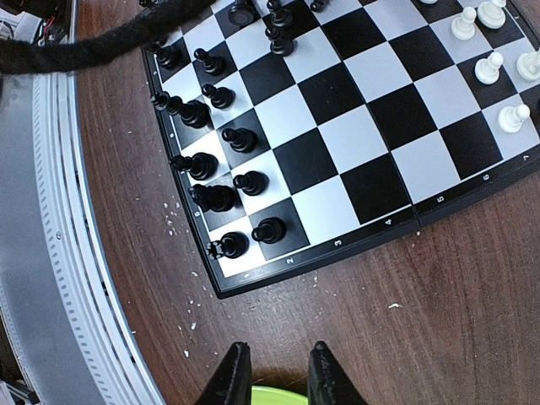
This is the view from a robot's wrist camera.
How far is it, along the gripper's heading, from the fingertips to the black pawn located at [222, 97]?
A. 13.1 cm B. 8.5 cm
A

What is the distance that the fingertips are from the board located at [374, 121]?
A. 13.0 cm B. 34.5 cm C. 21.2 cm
A

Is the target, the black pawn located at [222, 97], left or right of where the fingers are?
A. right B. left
B

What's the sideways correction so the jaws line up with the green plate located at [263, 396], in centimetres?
left 1.0 cm

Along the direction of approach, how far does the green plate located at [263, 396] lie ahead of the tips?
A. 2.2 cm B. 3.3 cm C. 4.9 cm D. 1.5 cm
C

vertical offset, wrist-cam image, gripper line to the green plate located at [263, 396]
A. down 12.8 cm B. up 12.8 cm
A

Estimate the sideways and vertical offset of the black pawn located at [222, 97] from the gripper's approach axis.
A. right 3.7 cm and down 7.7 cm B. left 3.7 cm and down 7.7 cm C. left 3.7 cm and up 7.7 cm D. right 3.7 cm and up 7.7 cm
C

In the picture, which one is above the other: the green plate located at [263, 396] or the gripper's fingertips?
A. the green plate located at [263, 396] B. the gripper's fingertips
B

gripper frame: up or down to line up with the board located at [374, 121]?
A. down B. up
B

